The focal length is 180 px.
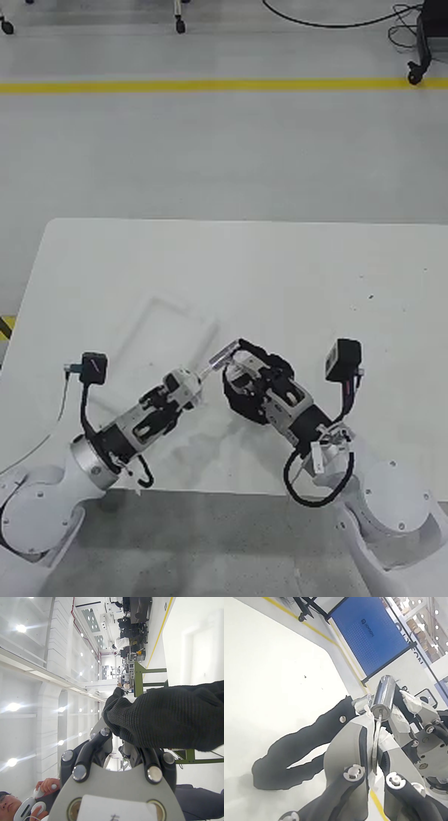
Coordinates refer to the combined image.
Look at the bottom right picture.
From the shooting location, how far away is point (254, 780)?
280mm

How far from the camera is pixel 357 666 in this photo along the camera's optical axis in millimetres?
3448

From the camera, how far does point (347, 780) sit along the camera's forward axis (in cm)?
8.5

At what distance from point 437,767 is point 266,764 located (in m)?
0.239

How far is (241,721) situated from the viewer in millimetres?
341

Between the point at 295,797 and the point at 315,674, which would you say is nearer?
the point at 295,797

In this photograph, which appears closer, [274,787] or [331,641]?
[274,787]

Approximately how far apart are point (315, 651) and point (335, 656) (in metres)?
2.422

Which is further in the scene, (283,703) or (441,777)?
(283,703)

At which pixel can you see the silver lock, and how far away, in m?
[383, 694], 0.145 m

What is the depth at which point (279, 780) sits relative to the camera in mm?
272

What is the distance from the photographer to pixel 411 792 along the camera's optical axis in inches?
2.83

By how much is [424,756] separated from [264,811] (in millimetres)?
250

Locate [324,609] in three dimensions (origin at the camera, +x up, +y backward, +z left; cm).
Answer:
(180.7, -357.3, 19.9)

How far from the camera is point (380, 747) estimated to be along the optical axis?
110 millimetres

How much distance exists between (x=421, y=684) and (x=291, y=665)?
8.802 ft

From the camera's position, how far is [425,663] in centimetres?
275.0

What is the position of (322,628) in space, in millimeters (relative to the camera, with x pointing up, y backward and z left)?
(1354, -3310, 209)
